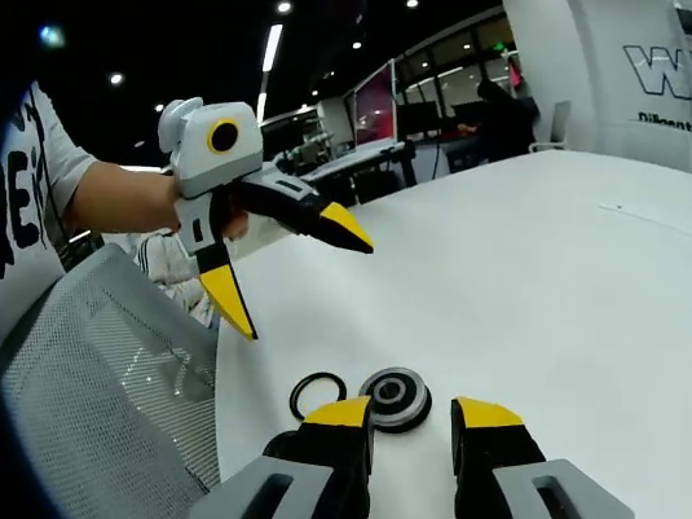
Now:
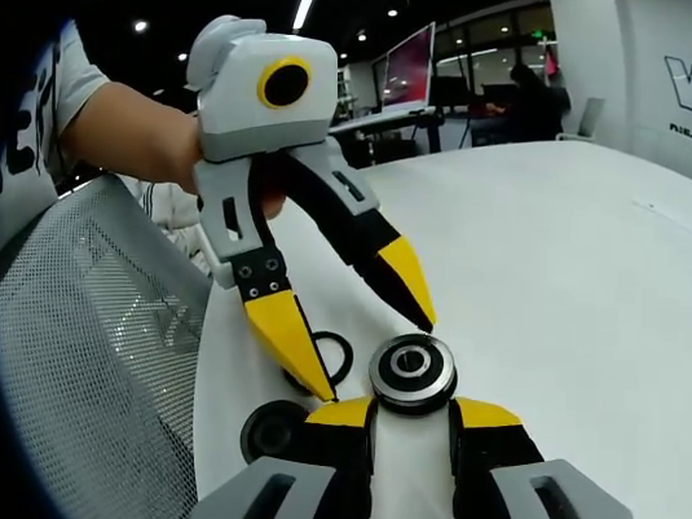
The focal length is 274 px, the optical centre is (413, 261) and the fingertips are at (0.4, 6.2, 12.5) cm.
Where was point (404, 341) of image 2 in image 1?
[384, 374]
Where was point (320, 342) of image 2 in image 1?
[317, 381]
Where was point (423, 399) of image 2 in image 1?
[401, 420]
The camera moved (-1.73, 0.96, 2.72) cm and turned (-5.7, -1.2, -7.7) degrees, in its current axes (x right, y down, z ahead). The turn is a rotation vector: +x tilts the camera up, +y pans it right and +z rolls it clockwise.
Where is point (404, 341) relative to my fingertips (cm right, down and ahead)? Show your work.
In image 1: (384, 374)
Lens distortion: too large to triangulate
Estimated depth ≈ 13.8 cm
Right of the camera = (x - centre x) · depth / focal length = (404 - 413) · 13.8 / 274 = -0.5 cm
Down from the camera = (y - centre y) · depth / focal length = (341 - 261) · 13.8 / 274 = 4.0 cm
Offset = (right, down, depth) - fingertips = (-0.5, 4.0, 13.8) - (0.4, 6.2, 12.5) = (-0.9, -2.2, 1.3) cm
If I closed now, would that point be between the fingertips? no
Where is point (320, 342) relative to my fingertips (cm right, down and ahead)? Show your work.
In image 1: (317, 381)
Lens distortion: too large to triangulate
Estimated depth ≈ 16.6 cm
Right of the camera ≈ -6.1 cm
Down from the camera ≈ 5.3 cm
Offset = (right, down, depth) - fingertips = (-6.1, 5.3, 16.6) - (0.4, 6.2, 12.5) = (-6.5, -0.9, 4.1) cm
If I closed now, would that point be between the fingertips? no
